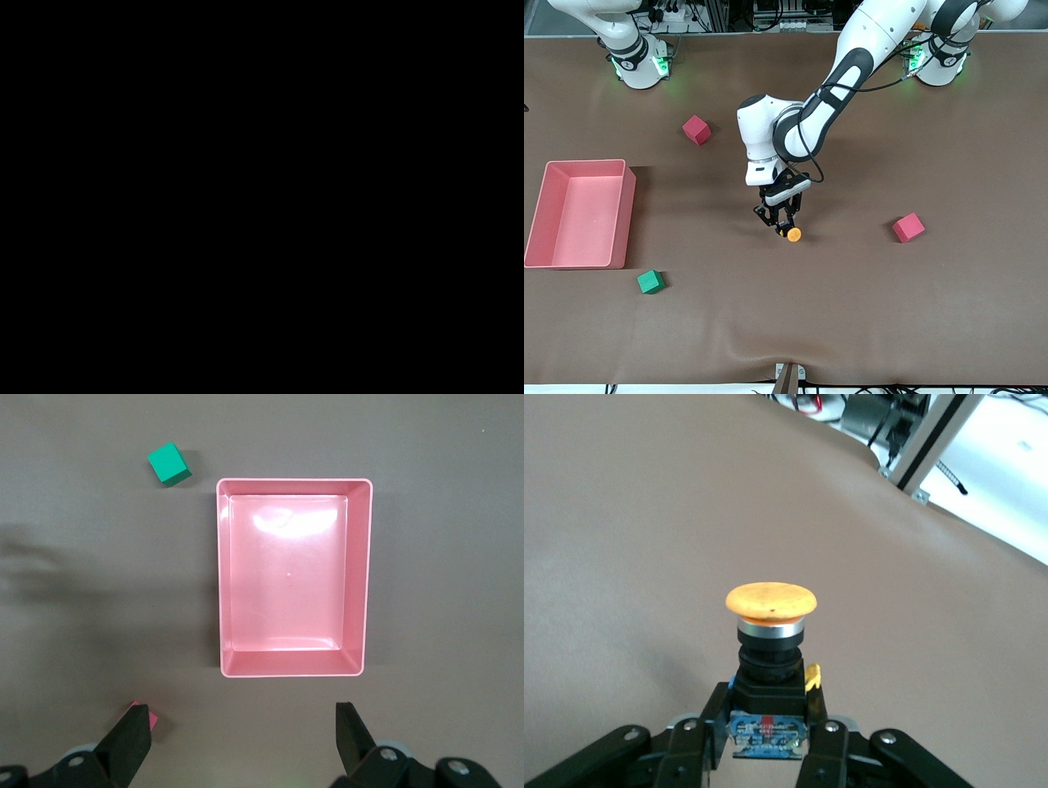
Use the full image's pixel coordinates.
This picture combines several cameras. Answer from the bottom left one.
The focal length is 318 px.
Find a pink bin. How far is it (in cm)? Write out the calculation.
Pixel: (223, 573)
Edge pixels: (293, 479), (293, 676)
Size in pixels = 676 - 479 = 197 px
Actual size ≈ 32.6 cm
Depth = focal length · actual size / size in pixels = 318 · 32.6 / 197 = 52.6 cm
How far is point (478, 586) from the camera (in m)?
0.615
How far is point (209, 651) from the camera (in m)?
0.628
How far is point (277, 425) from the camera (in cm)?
55.8
